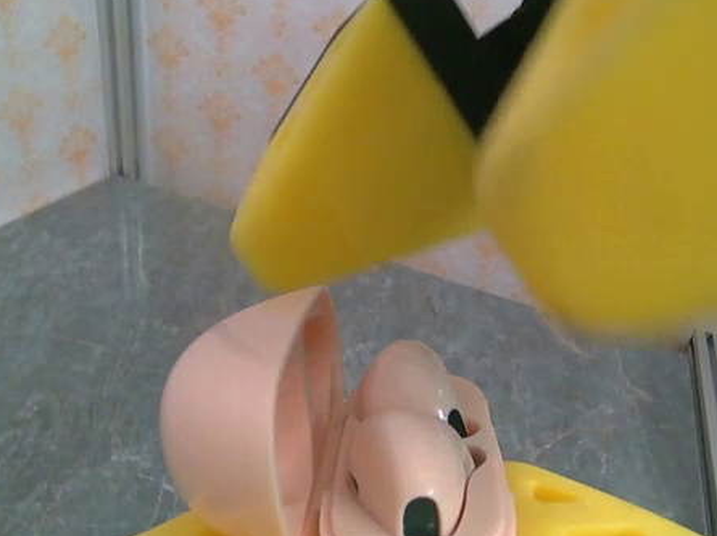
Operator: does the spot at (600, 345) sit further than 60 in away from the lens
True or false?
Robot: false
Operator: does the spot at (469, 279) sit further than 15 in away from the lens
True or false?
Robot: true
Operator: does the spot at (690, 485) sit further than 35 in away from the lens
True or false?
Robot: false
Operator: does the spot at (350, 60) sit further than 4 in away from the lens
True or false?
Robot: true
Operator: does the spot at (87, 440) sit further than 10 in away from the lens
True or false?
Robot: true
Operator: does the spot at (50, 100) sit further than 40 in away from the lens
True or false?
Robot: false
